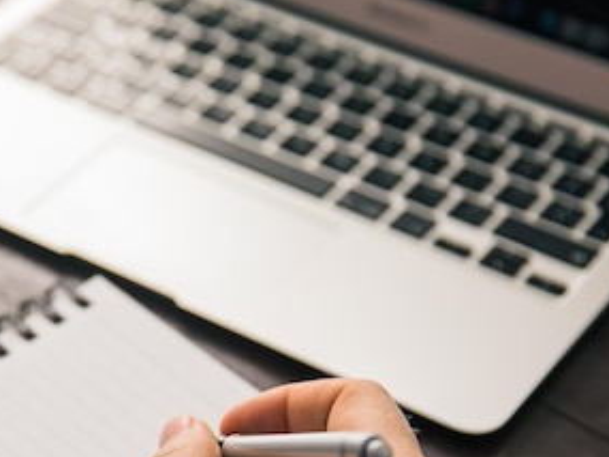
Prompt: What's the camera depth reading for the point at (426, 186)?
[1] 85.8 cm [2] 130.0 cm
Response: 1

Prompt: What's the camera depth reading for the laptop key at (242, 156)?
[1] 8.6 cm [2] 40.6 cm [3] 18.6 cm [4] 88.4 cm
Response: 4

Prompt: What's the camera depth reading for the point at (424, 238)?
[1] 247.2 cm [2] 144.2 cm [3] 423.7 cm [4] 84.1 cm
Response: 4

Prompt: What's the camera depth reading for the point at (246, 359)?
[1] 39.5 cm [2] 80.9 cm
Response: 2

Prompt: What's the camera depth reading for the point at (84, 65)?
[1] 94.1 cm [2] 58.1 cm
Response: 1

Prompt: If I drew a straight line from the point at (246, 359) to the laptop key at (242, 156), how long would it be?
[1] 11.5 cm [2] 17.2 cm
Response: 1

